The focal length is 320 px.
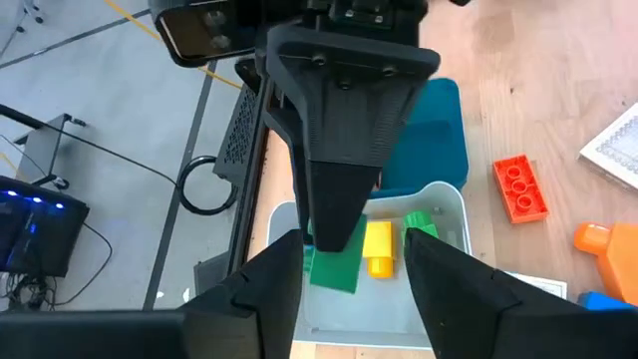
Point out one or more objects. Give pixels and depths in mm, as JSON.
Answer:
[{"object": "yellow brick", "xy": [377, 247], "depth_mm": 337}, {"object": "white bin", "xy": [444, 199], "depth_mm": 303}]

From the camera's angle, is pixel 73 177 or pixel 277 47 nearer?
pixel 277 47

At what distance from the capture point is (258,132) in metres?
0.488

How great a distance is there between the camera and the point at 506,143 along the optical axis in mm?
356

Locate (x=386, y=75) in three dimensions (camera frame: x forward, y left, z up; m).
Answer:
(0.114, -0.023, 0.038)

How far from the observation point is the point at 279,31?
10.2cm

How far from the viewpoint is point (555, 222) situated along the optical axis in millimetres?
310

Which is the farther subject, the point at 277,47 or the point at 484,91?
the point at 484,91

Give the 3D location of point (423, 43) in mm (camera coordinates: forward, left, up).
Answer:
(453, -143, 197)

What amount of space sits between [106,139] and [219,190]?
108.8 cm

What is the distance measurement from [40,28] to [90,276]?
115.99 inches

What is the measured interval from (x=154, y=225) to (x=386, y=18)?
1789 millimetres

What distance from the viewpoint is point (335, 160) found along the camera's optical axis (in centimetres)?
11.8

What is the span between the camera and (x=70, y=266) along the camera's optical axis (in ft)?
5.826

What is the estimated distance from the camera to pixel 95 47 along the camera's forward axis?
265.9 cm

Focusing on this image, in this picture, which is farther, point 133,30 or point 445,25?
point 133,30

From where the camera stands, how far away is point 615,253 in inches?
10.26

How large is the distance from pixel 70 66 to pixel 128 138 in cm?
133.8
